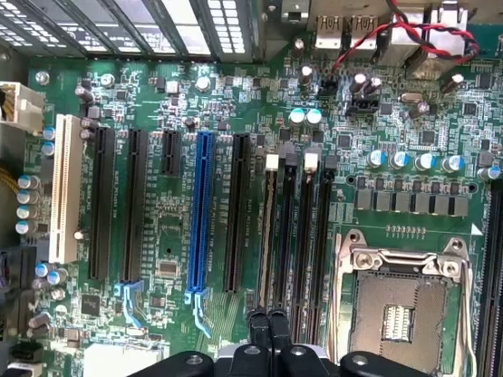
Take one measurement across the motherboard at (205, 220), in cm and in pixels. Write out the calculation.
Physical size: about 27.3 cm
Endpoints: (19, 231), (494, 205)
Apparent size = sqrt((494 - 19)^2 + (231 - 205)^2) = 476 px
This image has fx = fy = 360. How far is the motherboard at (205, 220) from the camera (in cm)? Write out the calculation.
Distance from the camera = focal length * physical size / apparent size = 360 * 27.3 / 476 = 20.6 cm
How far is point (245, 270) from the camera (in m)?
0.209
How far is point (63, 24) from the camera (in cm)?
17.7
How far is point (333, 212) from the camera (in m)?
0.203
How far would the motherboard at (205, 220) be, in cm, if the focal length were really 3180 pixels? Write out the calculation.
Distance from the camera = focal length * physical size / apparent size = 3180 * 27.3 / 476 = 182.4 cm
